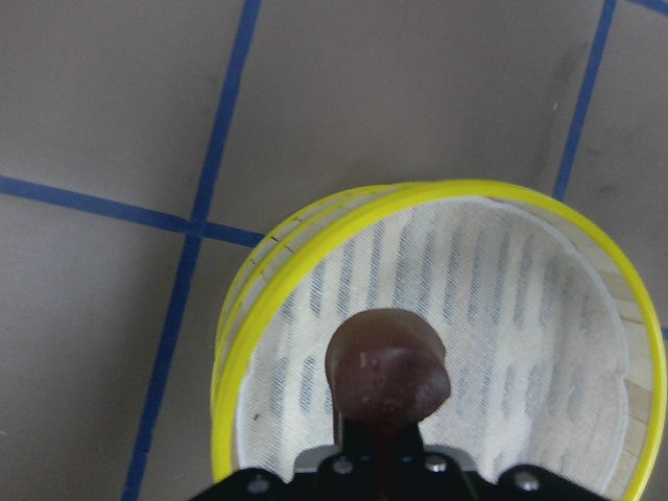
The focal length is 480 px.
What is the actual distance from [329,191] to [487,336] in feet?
0.446

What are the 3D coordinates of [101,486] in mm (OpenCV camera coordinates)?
(-152, 152, 308)

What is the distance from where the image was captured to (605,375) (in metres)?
0.268

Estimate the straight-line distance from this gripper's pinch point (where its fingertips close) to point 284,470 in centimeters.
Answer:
10.1

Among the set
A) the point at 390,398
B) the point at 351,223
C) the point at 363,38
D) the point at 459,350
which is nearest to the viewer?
the point at 390,398

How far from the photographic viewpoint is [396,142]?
327 millimetres

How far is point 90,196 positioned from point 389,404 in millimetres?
239

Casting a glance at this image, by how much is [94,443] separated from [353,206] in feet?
0.754

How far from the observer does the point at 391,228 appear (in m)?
0.243

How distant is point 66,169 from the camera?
0.287 metres

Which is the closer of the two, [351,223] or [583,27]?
[351,223]

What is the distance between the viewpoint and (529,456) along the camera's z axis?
0.273 meters

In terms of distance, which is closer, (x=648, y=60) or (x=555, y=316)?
(x=555, y=316)

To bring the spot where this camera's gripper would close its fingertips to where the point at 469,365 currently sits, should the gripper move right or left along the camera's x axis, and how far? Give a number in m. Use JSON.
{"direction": "right", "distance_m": 0.058}

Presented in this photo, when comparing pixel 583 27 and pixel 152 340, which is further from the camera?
pixel 583 27

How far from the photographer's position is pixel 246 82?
0.996 feet

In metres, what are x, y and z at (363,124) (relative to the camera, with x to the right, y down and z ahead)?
(0.017, -0.083, 0.321)

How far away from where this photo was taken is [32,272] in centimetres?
28.8

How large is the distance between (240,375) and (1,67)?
23.1 centimetres

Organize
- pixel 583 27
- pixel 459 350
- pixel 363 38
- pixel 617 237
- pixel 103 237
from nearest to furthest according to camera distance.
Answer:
pixel 459 350 < pixel 103 237 < pixel 363 38 < pixel 583 27 < pixel 617 237

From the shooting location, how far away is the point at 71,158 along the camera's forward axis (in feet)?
0.941

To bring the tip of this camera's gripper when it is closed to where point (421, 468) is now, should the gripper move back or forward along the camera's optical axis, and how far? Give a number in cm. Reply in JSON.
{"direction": "back", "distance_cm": 4.7}

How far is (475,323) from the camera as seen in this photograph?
25.8 cm

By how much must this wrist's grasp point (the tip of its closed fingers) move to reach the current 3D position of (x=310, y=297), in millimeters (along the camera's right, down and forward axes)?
(-26, -35, 76)

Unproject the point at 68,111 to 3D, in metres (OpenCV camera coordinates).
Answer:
(-0.159, -0.082, 0.284)

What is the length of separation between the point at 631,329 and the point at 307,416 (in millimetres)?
173

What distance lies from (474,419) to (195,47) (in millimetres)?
272
